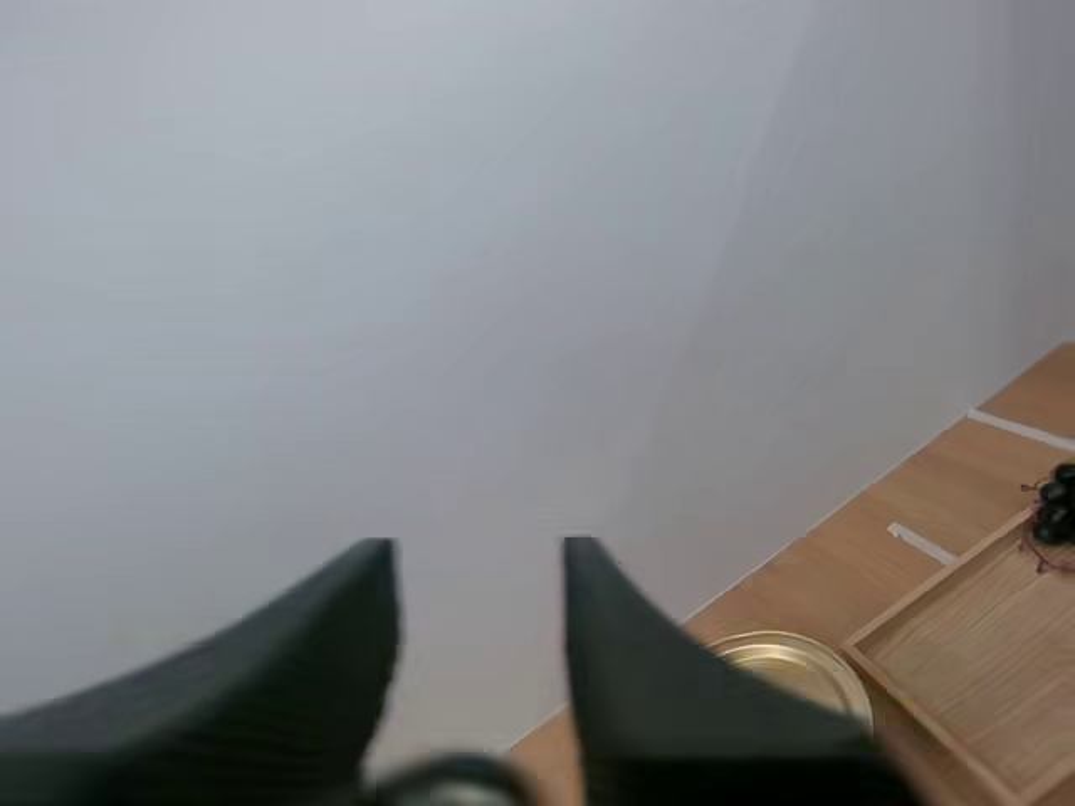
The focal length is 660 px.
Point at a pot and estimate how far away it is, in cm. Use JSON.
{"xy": [791, 664], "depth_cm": 48.7}
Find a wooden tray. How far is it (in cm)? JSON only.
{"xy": [966, 645], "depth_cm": 49.2}
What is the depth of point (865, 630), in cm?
52.9
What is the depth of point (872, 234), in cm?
60.6
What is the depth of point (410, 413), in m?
0.529
